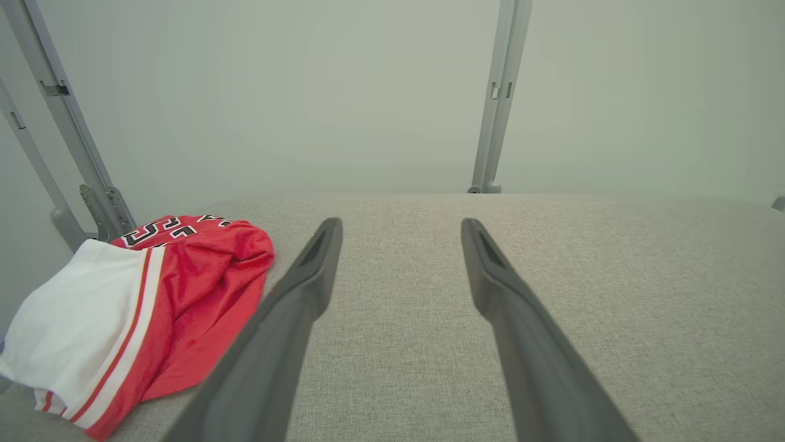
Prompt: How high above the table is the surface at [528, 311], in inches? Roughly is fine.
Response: about 7 inches

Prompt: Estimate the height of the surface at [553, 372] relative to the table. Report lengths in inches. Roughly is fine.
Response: about 7 inches

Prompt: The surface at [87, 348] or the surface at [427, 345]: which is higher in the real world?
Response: the surface at [87, 348]

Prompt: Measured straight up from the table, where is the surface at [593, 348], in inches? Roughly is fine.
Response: about 0 inches

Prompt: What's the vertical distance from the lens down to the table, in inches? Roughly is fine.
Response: about 9 inches

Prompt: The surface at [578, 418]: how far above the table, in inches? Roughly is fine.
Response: about 7 inches

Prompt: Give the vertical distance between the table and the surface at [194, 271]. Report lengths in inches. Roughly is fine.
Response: about 1 inch

